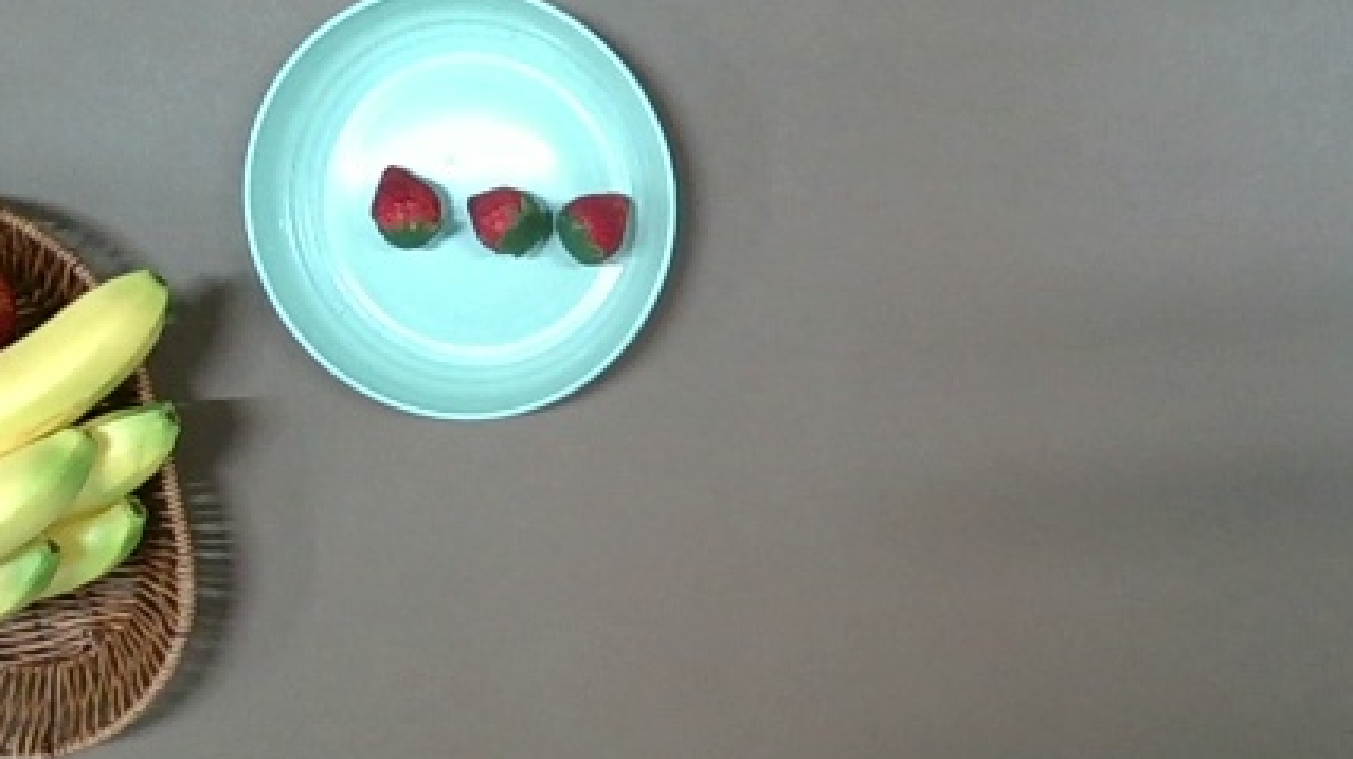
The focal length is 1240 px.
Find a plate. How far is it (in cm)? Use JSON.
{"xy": [465, 84], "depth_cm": 56.9}
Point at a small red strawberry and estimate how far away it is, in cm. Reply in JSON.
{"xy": [509, 217], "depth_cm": 55.4}
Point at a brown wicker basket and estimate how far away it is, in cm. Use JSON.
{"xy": [49, 681], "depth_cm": 61.8}
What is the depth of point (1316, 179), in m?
0.581
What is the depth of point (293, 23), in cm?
57.2
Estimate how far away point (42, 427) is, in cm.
53.4
